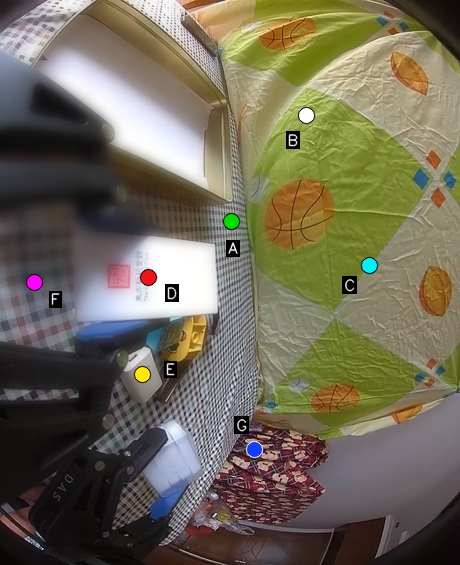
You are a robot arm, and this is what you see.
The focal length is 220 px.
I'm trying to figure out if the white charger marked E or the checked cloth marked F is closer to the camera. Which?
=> the checked cloth
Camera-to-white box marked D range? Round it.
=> 10 centimetres
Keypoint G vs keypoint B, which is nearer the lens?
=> keypoint B
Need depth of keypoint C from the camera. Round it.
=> 39 centimetres
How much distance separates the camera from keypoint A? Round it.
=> 42 centimetres
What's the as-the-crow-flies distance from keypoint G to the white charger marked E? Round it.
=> 74 centimetres
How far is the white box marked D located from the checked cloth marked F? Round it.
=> 9 centimetres
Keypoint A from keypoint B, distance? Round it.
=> 30 centimetres
